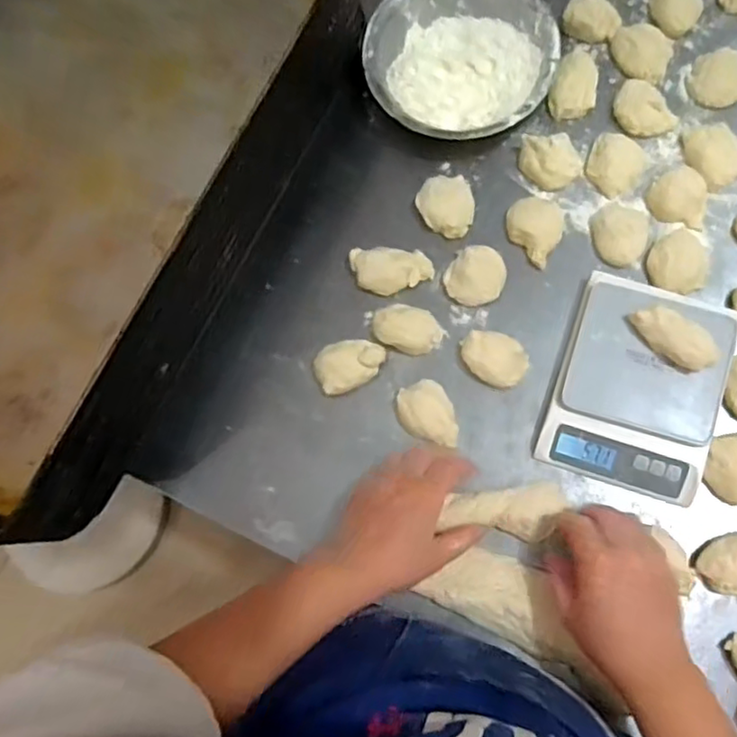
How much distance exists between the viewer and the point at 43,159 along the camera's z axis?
2.254 feet

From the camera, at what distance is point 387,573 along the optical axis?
1.614 feet

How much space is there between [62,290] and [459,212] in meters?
0.37

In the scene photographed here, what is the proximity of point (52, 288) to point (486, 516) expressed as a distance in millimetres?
445

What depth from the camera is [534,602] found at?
0.56 m

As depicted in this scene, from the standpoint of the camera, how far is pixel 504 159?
0.65m

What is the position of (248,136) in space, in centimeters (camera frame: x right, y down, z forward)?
(-9.8, -20.2, 58.2)

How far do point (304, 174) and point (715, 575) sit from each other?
1.813 feet

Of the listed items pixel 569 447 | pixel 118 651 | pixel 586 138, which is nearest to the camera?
pixel 118 651

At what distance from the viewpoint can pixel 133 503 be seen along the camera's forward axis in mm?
1484

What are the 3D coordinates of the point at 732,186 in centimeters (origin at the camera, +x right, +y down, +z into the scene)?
(36.4, -18.3, 58.5)

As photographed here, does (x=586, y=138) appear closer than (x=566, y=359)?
No

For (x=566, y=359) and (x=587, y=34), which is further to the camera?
(x=587, y=34)

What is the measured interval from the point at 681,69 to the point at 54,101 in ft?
2.10

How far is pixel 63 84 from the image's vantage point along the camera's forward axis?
696 mm

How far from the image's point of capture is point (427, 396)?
593 millimetres

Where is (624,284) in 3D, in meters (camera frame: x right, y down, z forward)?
(0.239, -0.078, 0.559)

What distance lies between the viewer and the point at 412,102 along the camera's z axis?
662 millimetres

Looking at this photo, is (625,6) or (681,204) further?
(625,6)

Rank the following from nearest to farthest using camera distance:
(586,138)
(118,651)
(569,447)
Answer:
(118,651) < (569,447) < (586,138)

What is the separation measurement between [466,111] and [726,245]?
303 mm

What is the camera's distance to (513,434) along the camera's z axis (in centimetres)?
60.7

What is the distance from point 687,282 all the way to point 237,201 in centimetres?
43.0
